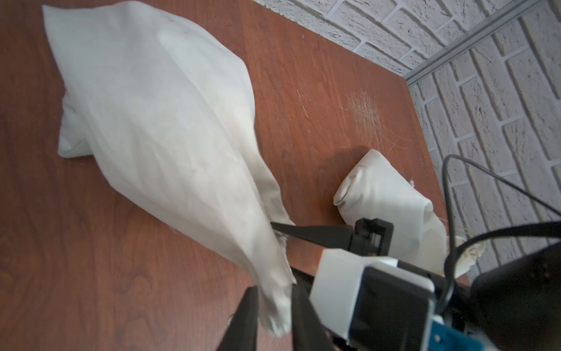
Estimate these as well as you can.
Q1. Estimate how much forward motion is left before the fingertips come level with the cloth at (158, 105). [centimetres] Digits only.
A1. 6.2

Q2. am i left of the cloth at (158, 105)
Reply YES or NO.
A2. NO

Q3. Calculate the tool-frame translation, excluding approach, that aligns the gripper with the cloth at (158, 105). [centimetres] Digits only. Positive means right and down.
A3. (-7.0, -7.3)

